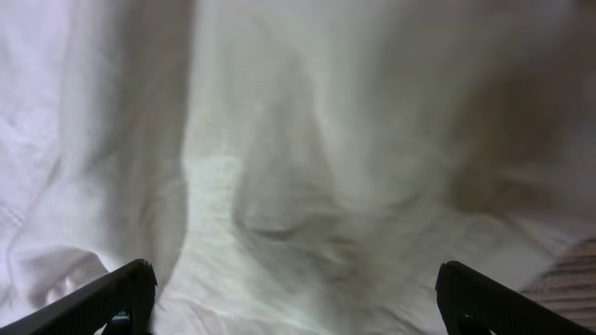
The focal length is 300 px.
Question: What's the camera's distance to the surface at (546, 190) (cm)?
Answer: approx. 10.5 centimeters

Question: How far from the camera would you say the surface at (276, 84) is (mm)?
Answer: approx. 130 millimeters

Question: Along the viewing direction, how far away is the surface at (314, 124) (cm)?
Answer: approx. 12.9 centimeters

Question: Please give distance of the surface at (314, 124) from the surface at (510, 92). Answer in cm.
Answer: approx. 7.1 centimeters

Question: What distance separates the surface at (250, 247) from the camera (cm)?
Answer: approx. 16.4 centimeters

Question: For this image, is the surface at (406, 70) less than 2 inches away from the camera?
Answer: no

